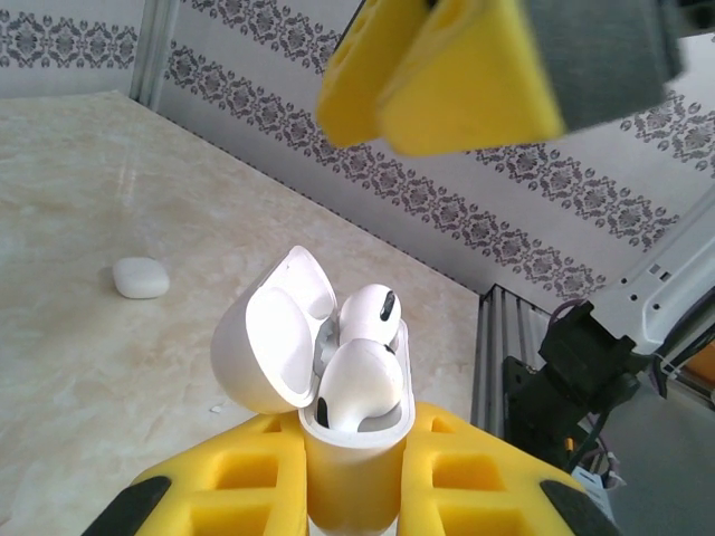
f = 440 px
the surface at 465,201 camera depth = 73.1 cm.
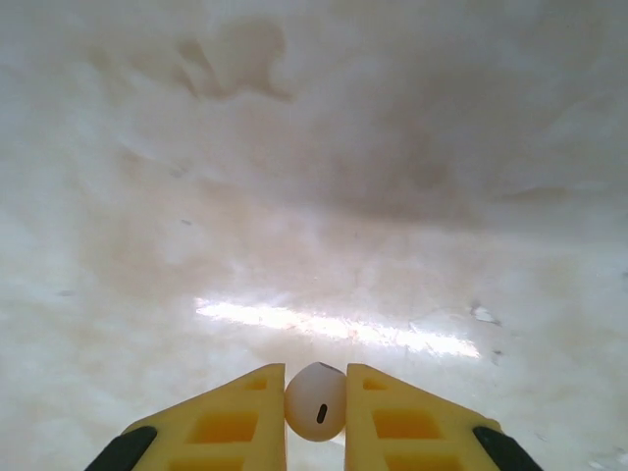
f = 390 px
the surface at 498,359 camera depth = 14.7 cm.
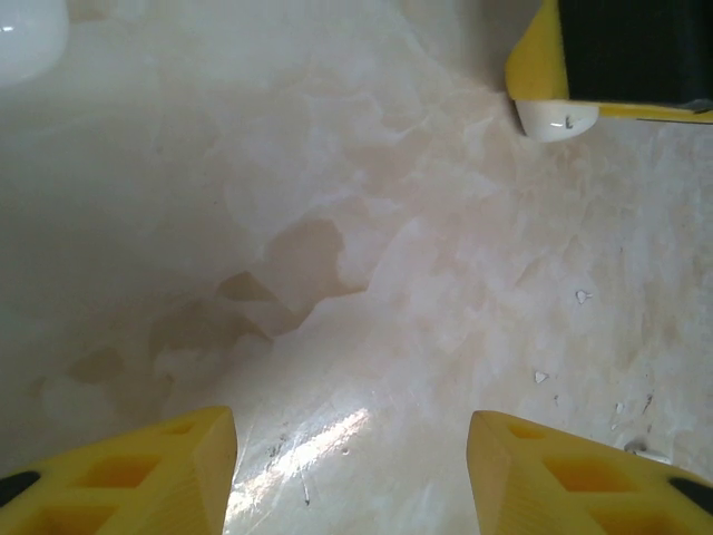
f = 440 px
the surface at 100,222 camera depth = 9.4 cm.
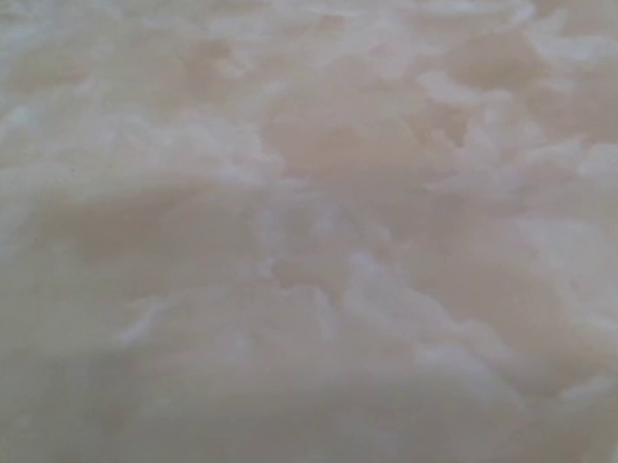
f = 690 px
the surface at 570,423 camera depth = 16.3 cm.
